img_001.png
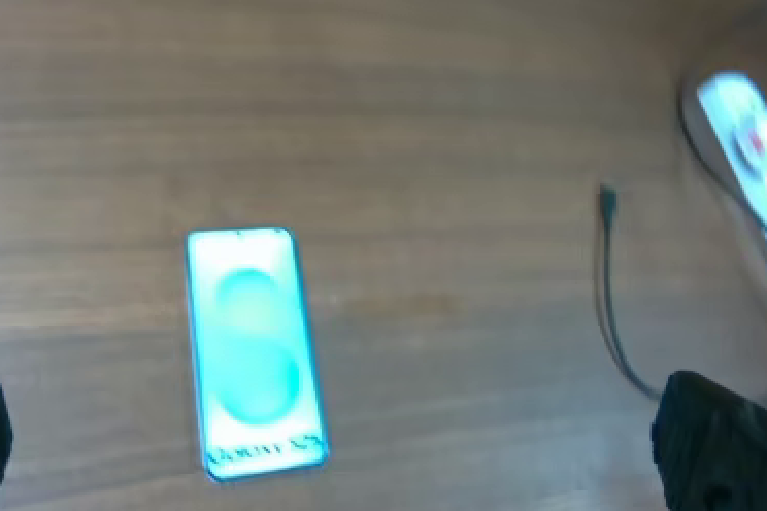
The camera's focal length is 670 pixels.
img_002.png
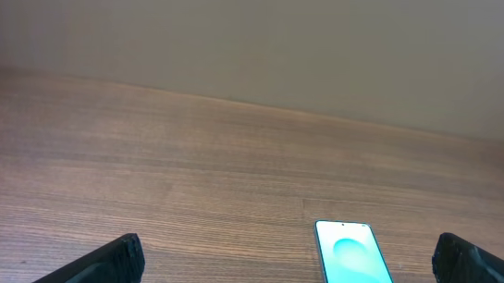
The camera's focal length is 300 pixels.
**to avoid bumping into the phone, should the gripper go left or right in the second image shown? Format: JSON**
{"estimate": "left"}

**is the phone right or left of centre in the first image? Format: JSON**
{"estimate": "left"}

